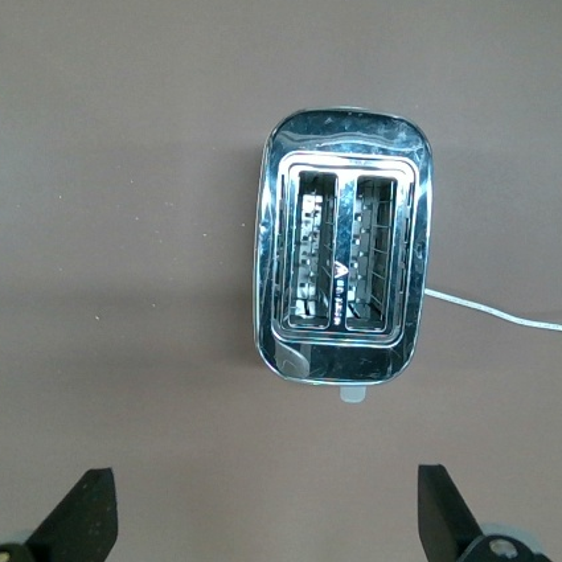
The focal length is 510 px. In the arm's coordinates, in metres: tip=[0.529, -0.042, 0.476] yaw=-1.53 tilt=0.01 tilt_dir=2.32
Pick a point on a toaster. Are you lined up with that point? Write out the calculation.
Toaster: pixel (339, 279)
Going straight down, the gripper lands at: (288, 311)
Error right in the picture ≈ 0.047 m
Error up in the picture ≈ 0.030 m
Picture right, in the arm's axes = (cos(yaw), sin(yaw)) = (cos(-1.53), sin(-1.53)) = (0.041, -0.999)
Picture up, in the arm's axes = (-sin(yaw), cos(yaw)) = (0.999, 0.041)
Move = error right * picture right + error up * picture up = 0.047 * (0.041, -0.999) + 0.030 * (0.999, 0.041) = (0.032, -0.046) m
New position = tip + move = (0.529, -0.042) + (0.032, -0.046) = (0.561, -0.088) m
Distance to move = sqrt(0.032^2 + (-0.046)^2) = 0.056 m
Lined up (within 0.02 m)? 0.056 >= 0.02, so no
